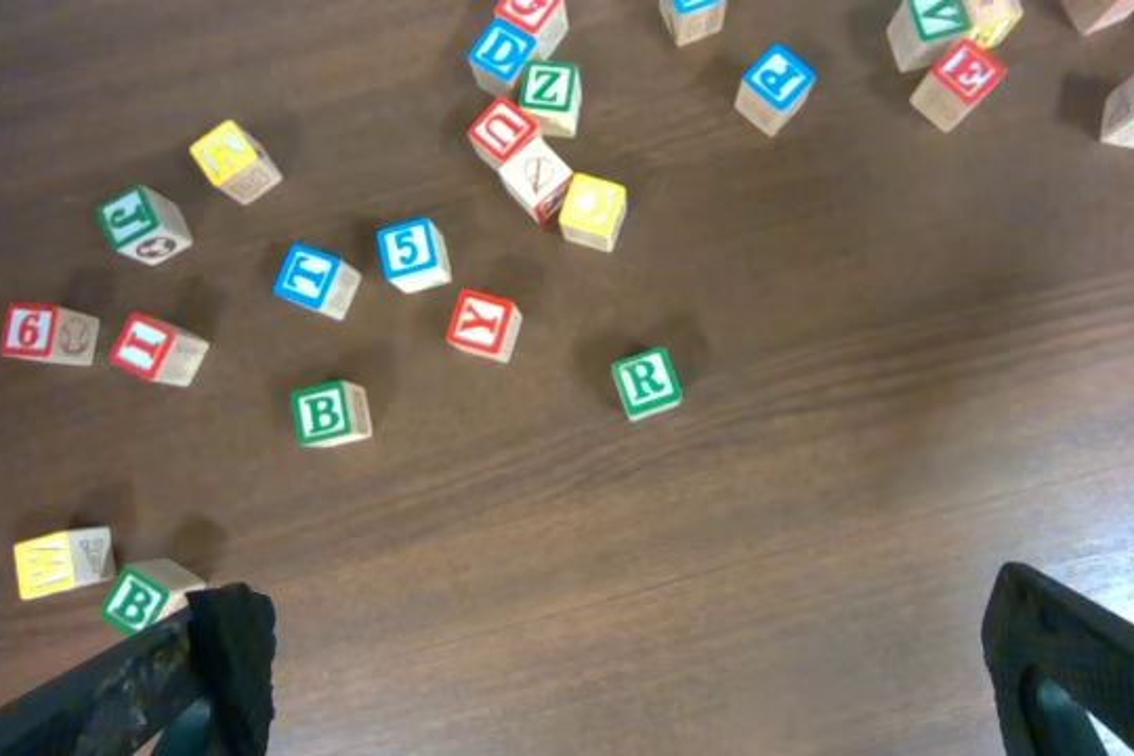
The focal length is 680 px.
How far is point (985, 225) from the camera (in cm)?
39.3
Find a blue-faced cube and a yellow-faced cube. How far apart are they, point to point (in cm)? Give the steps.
Blue-faced cube: pixel (782, 76), depth: about 37.9 cm
Yellow-faced cube: pixel (595, 200), depth: about 37.4 cm
Gap in the image plane: about 12.6 cm
Depth gap = 37.9 - 37.4 = 0.5 cm
Straight-line distance = sqrt(gap in the image plane^2 + depth gap^2) = sqrt(12.6^2 + 0.5^2) = 12.6 cm
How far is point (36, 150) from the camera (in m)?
0.430
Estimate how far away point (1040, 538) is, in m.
0.368
